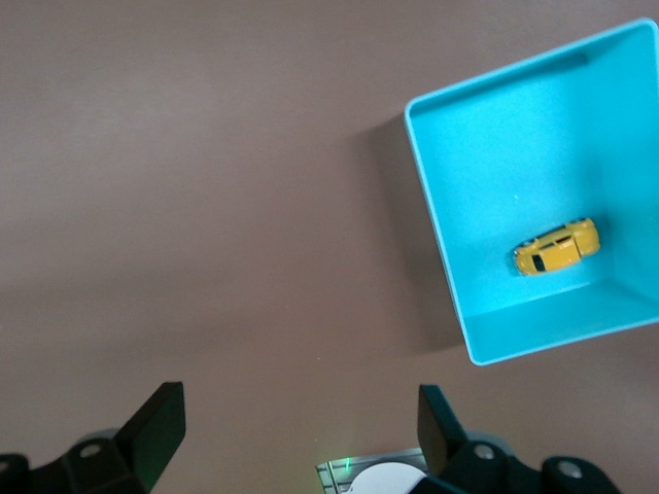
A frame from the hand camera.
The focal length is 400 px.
> Would you need to add to the yellow beetle car's x-coordinate to reach the centre's x?
A. no
B. yes
A. no
> Hit the yellow beetle car sideways toward the farthest side edge of the frame. Which way is that, left or right?
A. left
B. right
A. left
